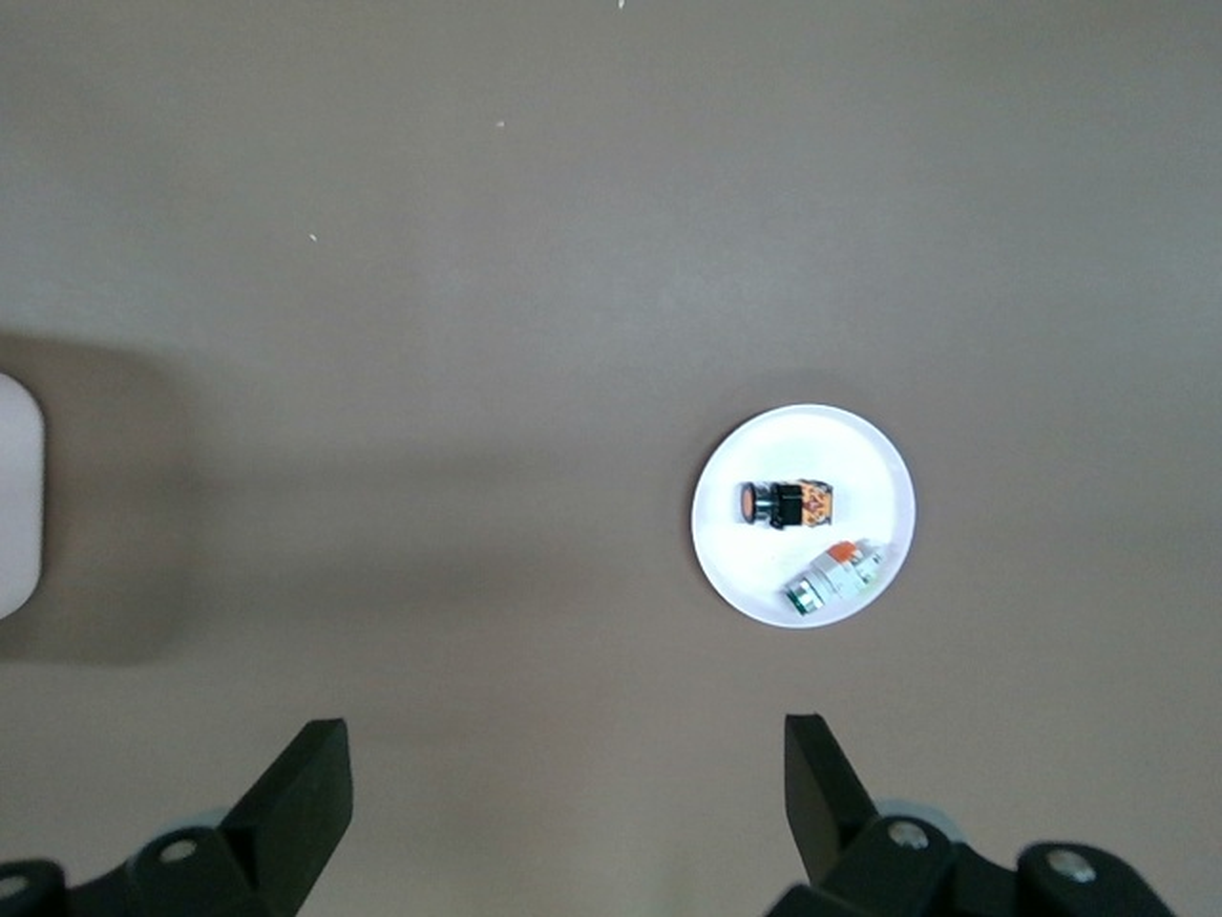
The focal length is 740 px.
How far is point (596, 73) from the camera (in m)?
0.562
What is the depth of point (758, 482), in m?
0.609
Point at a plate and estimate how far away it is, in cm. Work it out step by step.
Location: (799, 440)
Opposite edges: (802, 405), (802, 627)
Size in the image = 627 - 405 = 222 px
True size ≈ 18.3 cm
Depth = focal length * true size / size in the image = 740 * 18.3 / 222 = 61.0 cm
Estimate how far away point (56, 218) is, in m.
0.549
